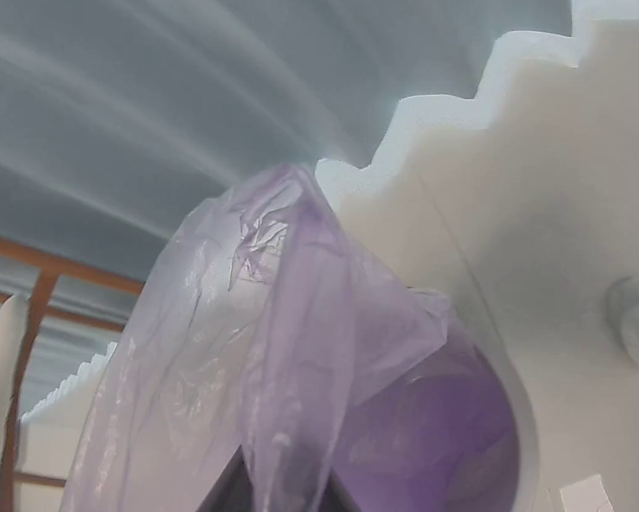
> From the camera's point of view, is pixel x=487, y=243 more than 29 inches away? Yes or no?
No.
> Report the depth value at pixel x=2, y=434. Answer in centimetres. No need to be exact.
24 centimetres.
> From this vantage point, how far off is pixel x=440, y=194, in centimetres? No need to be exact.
48 centimetres.
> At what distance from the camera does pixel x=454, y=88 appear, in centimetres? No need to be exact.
50 centimetres.
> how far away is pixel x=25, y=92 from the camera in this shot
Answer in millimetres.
325 millimetres.
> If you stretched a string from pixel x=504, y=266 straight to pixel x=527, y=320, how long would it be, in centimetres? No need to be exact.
7 centimetres.
